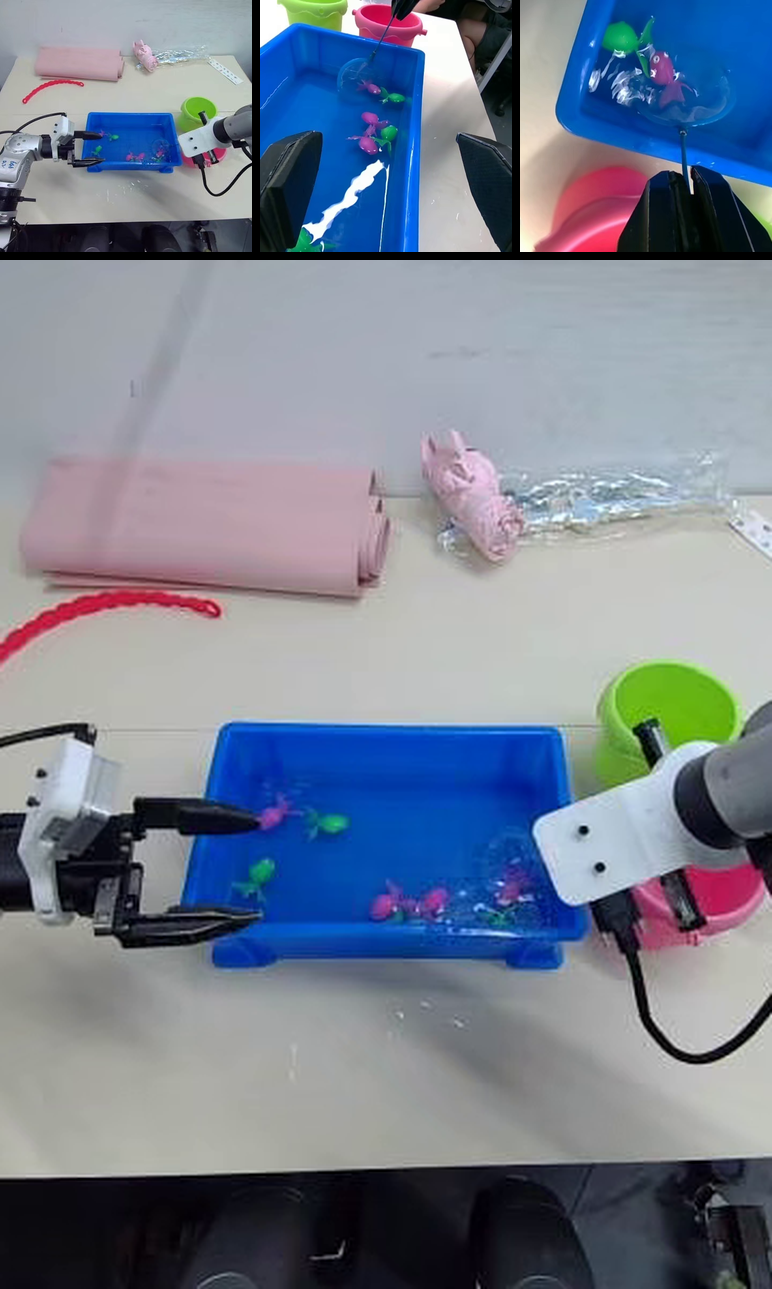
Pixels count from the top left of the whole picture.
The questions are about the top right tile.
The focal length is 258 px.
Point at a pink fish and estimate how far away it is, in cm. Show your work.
Position in the image: (665, 71)
Edges: (661, 51), (676, 100)
Apparent span = sqrt((676 - 661)^2 + (100 - 51)^2) = 51 px
True span: about 3.8 cm
Distance from the camera = focal length * true span / apparent span = 258 * 3.8 / 51 = 19.2 cm
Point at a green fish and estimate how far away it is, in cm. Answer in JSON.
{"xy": [621, 36], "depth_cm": 16.5}
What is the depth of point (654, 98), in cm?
17.9
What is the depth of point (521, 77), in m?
0.182
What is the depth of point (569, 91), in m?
0.114
